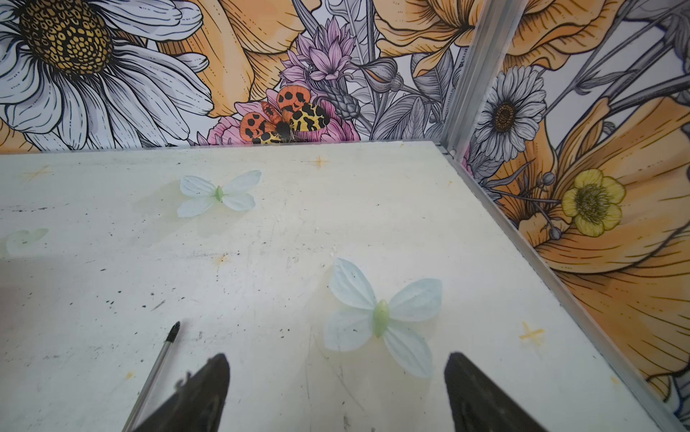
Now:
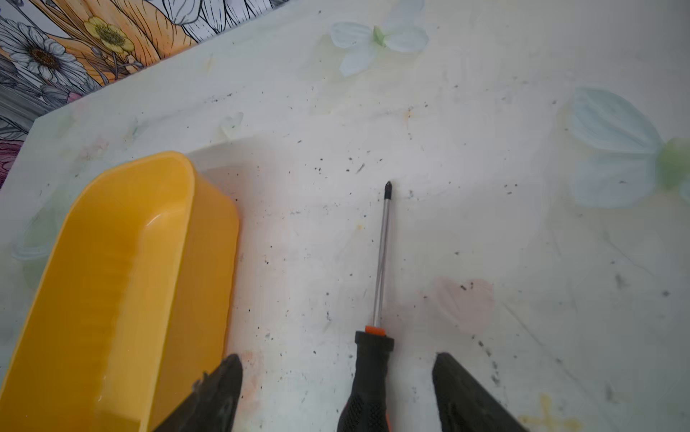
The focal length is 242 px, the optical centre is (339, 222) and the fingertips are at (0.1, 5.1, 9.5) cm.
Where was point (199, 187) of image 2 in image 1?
out of view
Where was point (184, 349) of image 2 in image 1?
out of view
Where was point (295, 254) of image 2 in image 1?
[19, 420]
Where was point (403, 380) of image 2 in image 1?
out of view
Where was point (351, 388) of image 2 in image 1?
out of view
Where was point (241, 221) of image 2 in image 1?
out of view
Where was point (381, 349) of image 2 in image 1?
out of view
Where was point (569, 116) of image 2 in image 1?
[331, 277]
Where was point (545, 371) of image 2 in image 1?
out of view
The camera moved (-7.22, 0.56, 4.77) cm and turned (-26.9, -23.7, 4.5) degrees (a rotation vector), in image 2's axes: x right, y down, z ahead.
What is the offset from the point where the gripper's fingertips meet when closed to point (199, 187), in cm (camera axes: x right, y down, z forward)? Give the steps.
Match in image 1: out of view, so can't triangulate
Estimated depth ≈ 18.3 cm
Right of the camera = (x - centre x) × depth / focal length = (199 - 339) × 18.3 / 242 = -10.6 cm
Down from the camera = (y - centre y) × depth / focal length = (187 - 222) × 18.3 / 242 = -2.6 cm
Offset = (right, down, depth) - fingertips = (-10.6, -2.6, 18.3) - (0.1, 5.1, 9.5) = (-10.7, -7.7, 8.8) cm
Between the fingers? no
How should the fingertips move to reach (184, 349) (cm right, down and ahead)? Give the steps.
Match in image 1: out of view, so can't triangulate
Estimated depth ≈ 15.6 cm
Right of the camera ≈ -10.0 cm
Down from the camera ≈ 7.6 cm
Offset = (right, down, depth) - fingertips = (-10.0, 7.6, 15.6) - (0.1, 5.1, 9.5) = (-10.1, 2.5, 6.1) cm
Between the fingers? no
